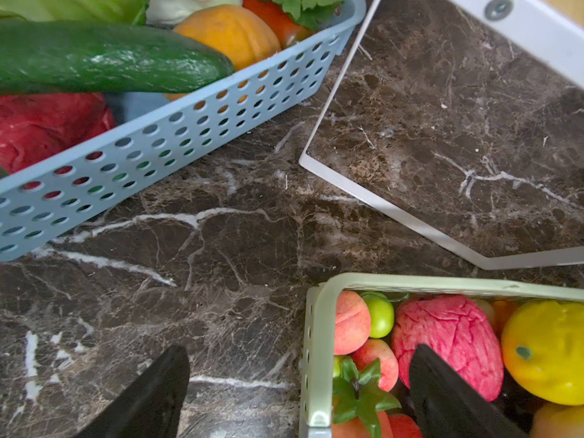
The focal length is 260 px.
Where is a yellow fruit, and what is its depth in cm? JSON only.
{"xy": [573, 357], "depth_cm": 14.0}
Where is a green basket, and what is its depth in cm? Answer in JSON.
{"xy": [316, 365], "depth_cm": 12.2}
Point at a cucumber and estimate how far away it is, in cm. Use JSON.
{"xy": [9, 57], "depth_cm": 11.4}
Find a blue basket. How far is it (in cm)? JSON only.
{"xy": [4, 219], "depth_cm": 13.1}
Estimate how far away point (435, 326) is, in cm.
16.3
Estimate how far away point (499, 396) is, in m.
0.181
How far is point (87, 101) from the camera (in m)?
0.163
